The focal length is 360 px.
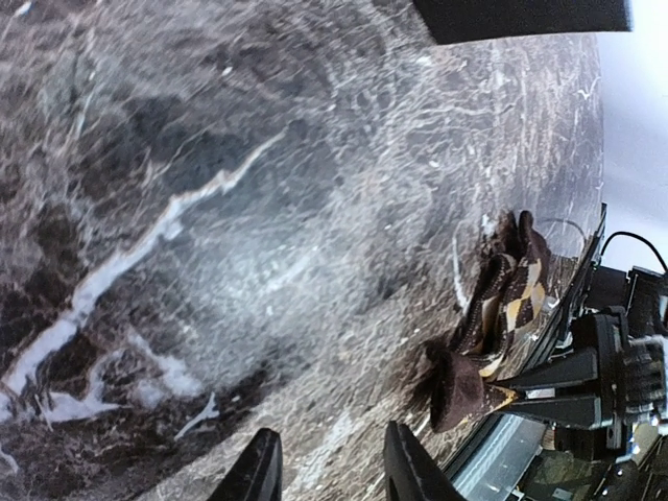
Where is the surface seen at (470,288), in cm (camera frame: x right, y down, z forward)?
(7.6, 1.9, 17.6)

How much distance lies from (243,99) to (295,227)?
37mm

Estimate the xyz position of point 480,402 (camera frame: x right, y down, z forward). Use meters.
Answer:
(0.083, 0.080, 0.167)

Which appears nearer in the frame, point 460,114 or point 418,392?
point 460,114

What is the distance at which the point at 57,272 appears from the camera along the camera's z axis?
6.1cm

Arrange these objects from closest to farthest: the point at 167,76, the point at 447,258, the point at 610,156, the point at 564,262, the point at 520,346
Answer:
the point at 167,76 < the point at 447,258 < the point at 520,346 < the point at 564,262 < the point at 610,156

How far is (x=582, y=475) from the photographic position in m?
1.124

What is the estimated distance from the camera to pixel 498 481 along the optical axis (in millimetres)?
396

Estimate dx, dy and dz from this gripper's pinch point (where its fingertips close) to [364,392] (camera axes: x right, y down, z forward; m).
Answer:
(0.014, 0.002, 0.043)

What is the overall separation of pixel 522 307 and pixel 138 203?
0.204m

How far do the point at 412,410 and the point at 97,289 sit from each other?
0.509ft

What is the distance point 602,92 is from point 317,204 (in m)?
0.569

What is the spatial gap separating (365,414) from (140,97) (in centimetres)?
13.9

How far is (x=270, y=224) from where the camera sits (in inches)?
3.67

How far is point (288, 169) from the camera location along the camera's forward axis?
0.093 meters

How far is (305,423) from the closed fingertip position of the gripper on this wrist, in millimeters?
28

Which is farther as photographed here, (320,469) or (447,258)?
(447,258)

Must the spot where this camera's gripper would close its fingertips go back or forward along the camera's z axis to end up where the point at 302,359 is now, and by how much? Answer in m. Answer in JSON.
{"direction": "forward", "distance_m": 0.018}

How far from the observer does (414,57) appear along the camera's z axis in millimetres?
115

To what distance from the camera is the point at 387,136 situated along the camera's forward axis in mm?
114

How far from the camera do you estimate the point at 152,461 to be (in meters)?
0.082

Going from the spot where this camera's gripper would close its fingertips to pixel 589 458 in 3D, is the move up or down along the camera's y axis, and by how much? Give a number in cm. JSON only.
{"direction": "down", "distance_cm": 8.0}

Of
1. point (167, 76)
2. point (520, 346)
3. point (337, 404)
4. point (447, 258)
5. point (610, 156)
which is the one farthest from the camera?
point (610, 156)

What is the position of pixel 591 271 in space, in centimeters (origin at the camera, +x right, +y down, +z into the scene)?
(36.8, 2.8, 40.1)

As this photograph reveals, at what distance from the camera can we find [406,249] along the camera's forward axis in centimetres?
13.2

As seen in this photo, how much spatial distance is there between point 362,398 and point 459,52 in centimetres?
15.2
